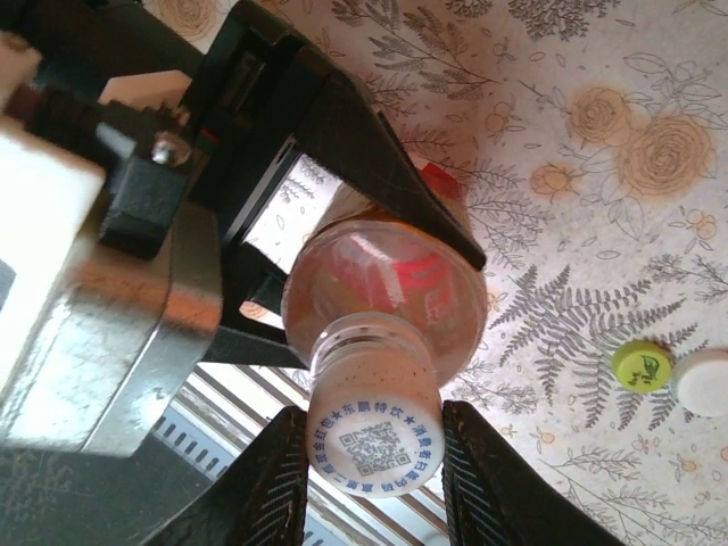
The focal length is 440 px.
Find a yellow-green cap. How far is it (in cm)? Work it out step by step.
Pixel: (640, 363)
Edge pixels: (641, 341), (641, 391)
Size in the image = 391 − 341 = 50 px
Real size ≈ 3.0 cm
Distance = focal length × real size / size in the image = 440 × 3.0 / 50 = 26.4 cm
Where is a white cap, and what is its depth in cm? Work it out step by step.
Pixel: (375, 437)
Edge pixels: (375, 346), (375, 496)
Size in the image = 496 − 346 = 150 px
Real size ≈ 3.2 cm
Distance = focal length × real size / size in the image = 440 × 3.2 / 150 = 9.4 cm
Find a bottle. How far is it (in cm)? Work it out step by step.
Pixel: (362, 262)
Edge pixels: (298, 257), (469, 358)
Size in the image = √((469 − 298)² + (358 − 257)²) = 199 px
Real size ≈ 6.1 cm
Distance = focal length × real size / size in the image = 440 × 6.1 / 199 = 13.5 cm
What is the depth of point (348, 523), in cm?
35.4
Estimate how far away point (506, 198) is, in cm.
25.4
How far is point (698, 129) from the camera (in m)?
0.224
